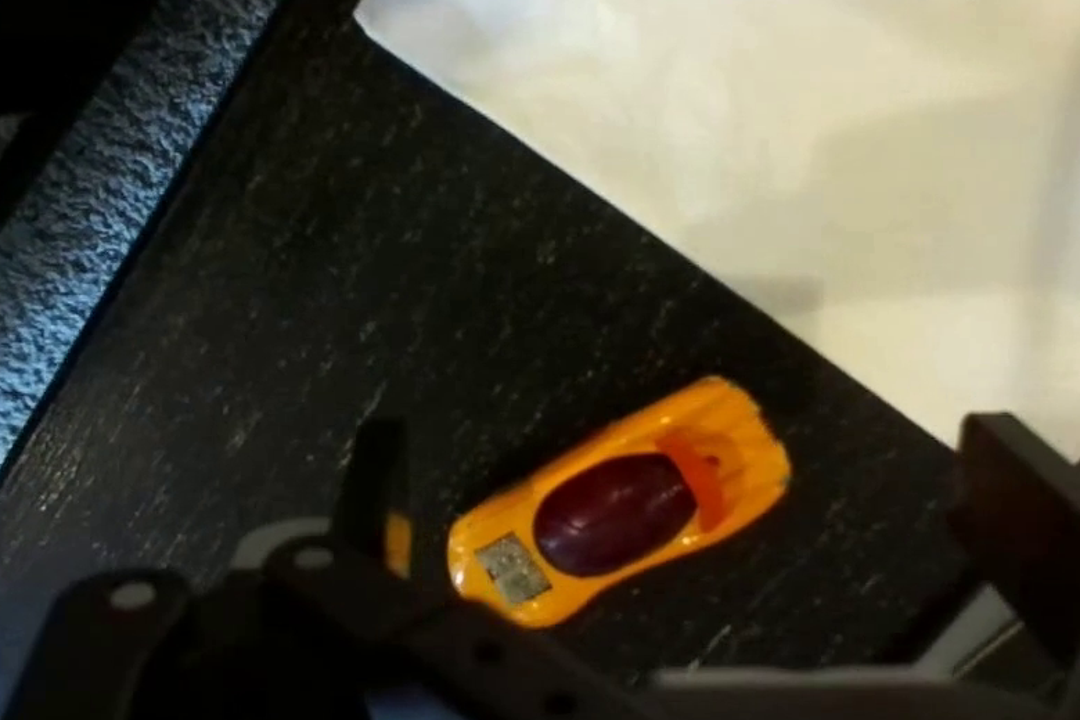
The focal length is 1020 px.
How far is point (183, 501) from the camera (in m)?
0.227
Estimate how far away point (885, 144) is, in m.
0.189
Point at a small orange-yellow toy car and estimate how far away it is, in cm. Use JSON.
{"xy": [621, 507], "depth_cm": 19.7}
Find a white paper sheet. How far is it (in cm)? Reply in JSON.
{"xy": [848, 103], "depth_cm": 18.8}
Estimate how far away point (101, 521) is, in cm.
23.0
